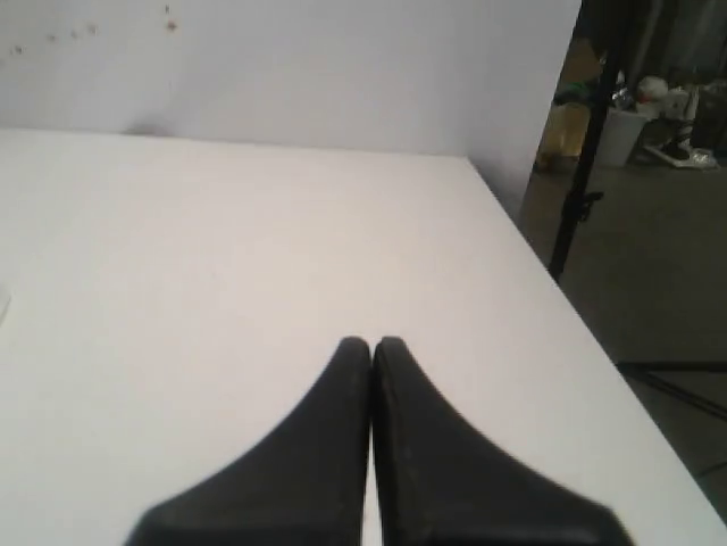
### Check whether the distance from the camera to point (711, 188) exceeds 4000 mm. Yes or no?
No.

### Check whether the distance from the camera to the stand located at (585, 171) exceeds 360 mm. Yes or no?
Yes.

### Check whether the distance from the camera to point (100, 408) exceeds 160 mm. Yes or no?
Yes.

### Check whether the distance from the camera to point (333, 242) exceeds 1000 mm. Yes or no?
No.

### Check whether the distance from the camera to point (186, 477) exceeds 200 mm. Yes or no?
Yes.

